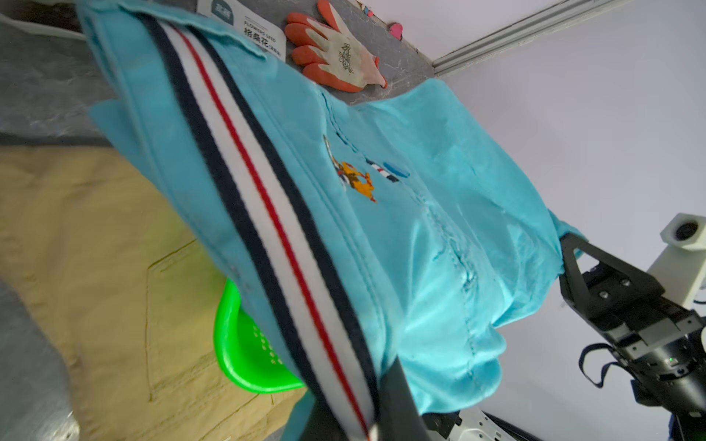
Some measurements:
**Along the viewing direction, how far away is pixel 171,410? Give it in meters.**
about 0.238 m

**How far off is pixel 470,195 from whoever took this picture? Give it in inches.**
about 10.6 in

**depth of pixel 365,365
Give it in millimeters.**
about 69 mm

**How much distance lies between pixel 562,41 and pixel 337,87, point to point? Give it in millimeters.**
about 538 mm

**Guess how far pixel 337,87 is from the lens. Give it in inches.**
about 17.0 in

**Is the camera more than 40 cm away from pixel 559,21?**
yep

